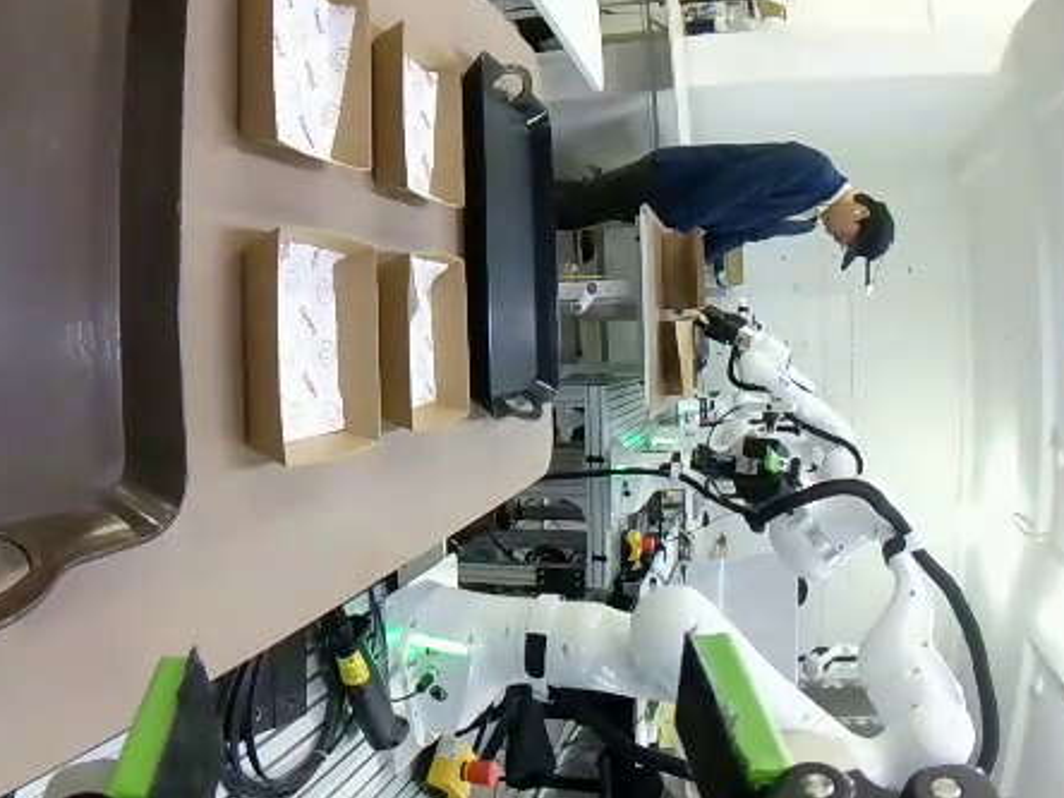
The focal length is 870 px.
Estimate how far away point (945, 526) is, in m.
4.486
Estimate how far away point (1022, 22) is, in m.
3.032
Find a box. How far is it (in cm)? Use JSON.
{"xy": [276, 322], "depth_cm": 50.9}
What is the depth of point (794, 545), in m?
1.112
